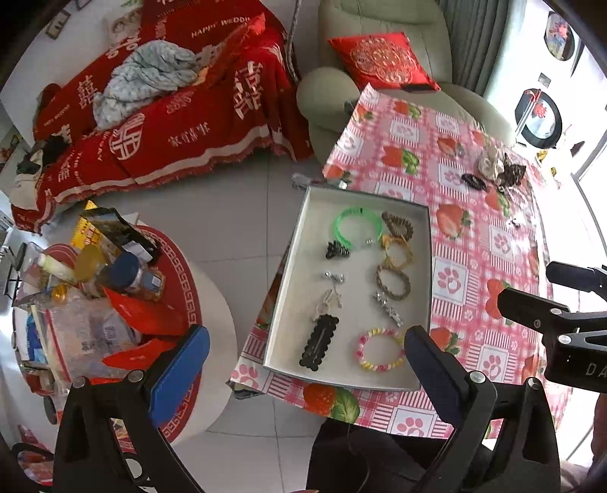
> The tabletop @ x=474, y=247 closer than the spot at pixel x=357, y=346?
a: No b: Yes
a
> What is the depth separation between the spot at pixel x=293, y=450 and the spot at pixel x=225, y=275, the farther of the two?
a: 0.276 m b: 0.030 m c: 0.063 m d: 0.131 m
a
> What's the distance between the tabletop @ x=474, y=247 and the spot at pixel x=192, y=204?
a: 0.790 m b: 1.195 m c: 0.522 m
b
